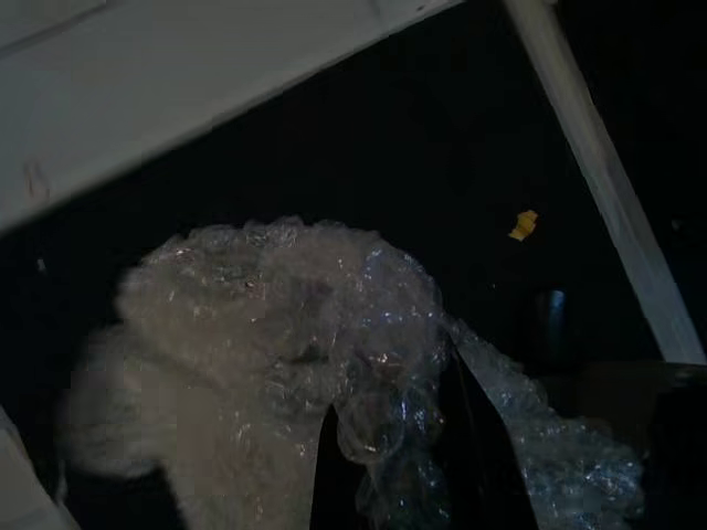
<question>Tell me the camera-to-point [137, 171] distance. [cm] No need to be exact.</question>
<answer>About 61 cm</answer>
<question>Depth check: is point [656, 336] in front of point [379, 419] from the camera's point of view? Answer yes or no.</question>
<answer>No</answer>
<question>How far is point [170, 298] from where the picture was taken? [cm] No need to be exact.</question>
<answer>About 14 cm</answer>
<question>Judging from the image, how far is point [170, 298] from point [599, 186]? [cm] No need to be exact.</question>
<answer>About 65 cm</answer>
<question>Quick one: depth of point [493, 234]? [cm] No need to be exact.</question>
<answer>About 66 cm</answer>
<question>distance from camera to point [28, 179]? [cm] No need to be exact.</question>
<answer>About 60 cm</answer>
